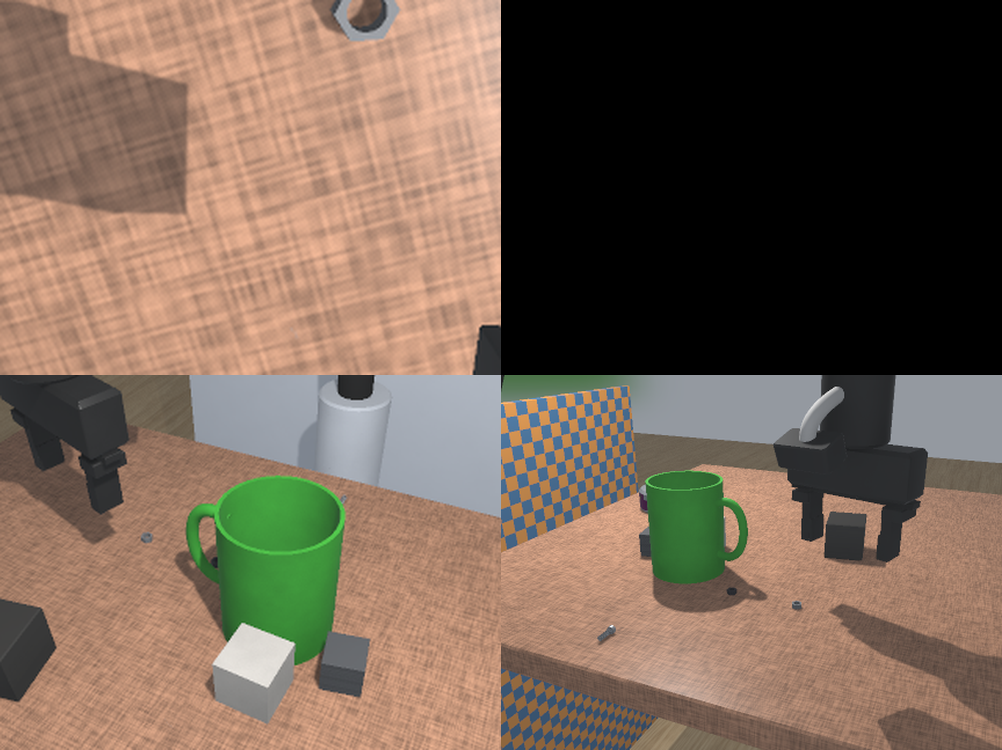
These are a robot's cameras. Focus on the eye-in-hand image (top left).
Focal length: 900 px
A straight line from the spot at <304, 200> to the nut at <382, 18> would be 3.7 cm long.
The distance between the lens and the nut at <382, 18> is 15.8 cm.
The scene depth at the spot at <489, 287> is 18.2 cm.
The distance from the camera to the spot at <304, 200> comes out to 17.3 cm.
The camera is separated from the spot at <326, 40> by 16.2 cm.
